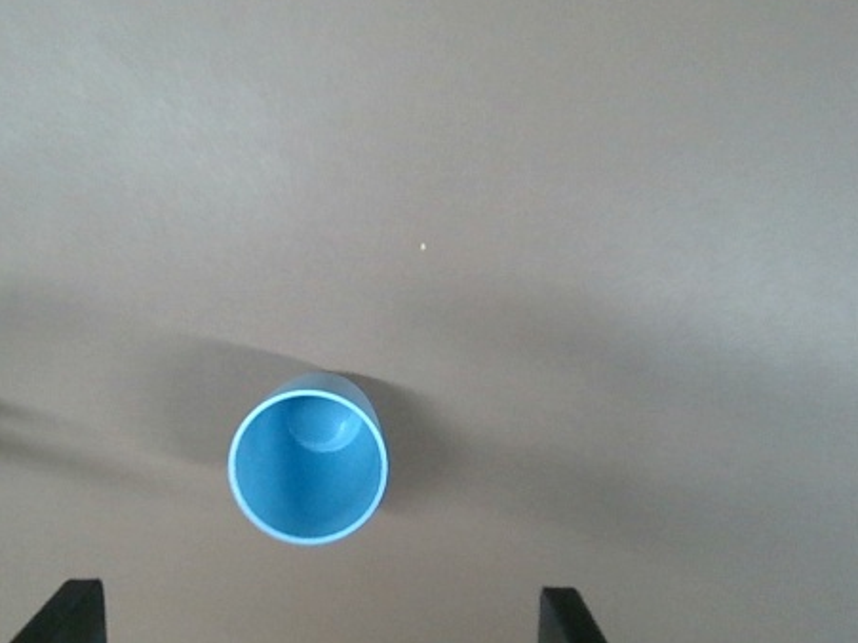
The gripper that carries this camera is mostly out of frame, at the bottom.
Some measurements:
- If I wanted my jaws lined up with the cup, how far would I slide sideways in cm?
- 2.9 centimetres left
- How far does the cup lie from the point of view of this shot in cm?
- 46.2 centimetres
